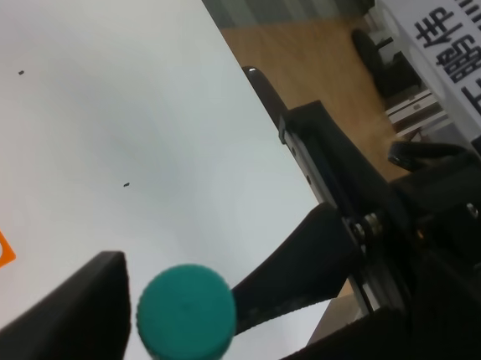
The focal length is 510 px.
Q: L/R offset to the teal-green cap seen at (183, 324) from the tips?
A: left by 17 mm
